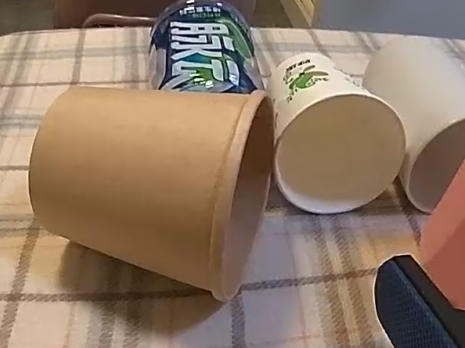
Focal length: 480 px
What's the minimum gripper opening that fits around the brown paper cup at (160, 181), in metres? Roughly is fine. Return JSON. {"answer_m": 0.07}
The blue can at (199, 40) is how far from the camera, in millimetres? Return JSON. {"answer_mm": 270}
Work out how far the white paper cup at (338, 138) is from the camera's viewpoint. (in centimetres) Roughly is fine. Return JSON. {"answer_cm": 23}
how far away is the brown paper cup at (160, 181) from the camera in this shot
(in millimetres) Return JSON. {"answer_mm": 170}
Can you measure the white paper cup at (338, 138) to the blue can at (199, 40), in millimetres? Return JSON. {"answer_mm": 96}
